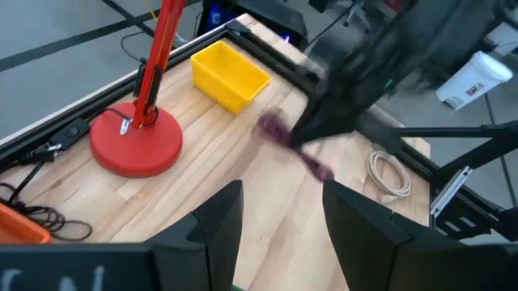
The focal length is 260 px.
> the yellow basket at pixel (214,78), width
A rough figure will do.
Approximately 0.16 m
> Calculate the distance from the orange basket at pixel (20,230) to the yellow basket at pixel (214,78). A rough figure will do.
Approximately 0.38 m
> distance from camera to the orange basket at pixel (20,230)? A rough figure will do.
Approximately 0.30 m
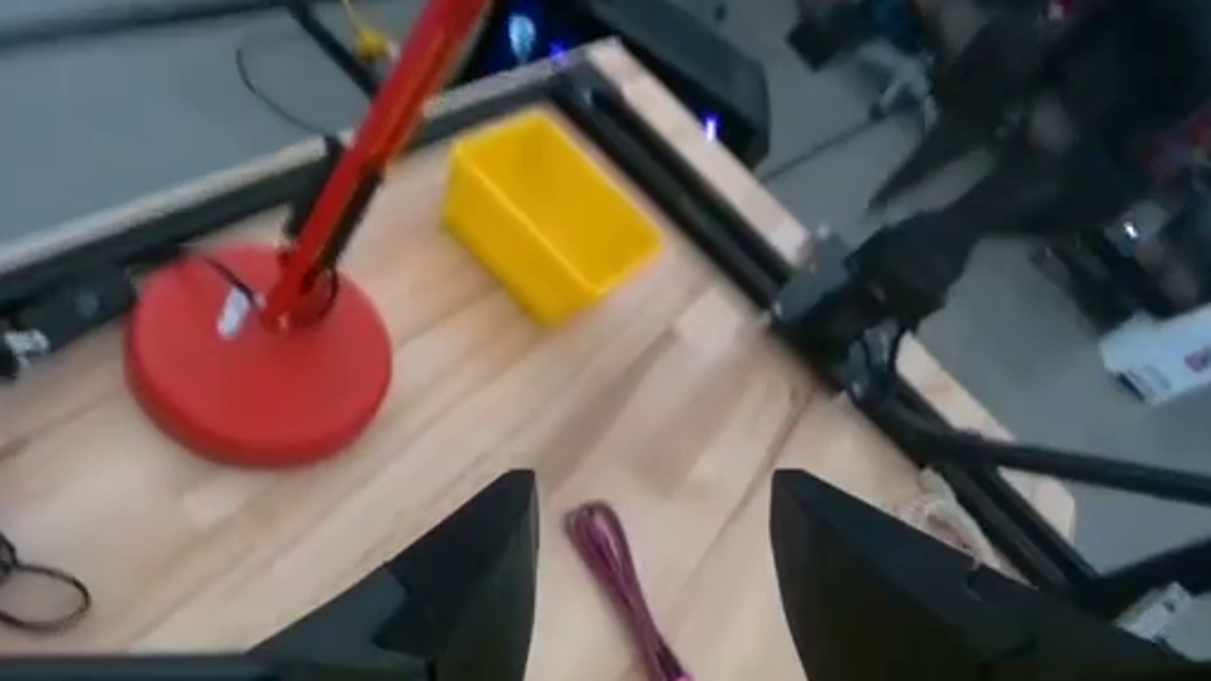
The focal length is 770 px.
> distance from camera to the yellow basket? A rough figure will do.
Approximately 0.64 m
